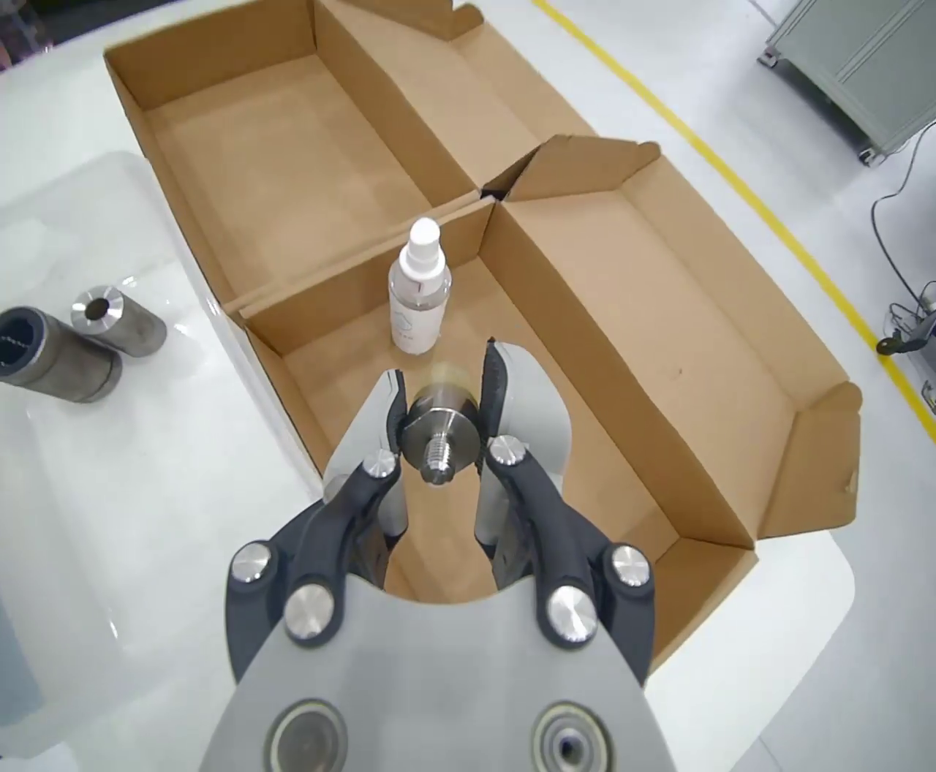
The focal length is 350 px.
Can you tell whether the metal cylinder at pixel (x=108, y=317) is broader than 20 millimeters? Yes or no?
yes
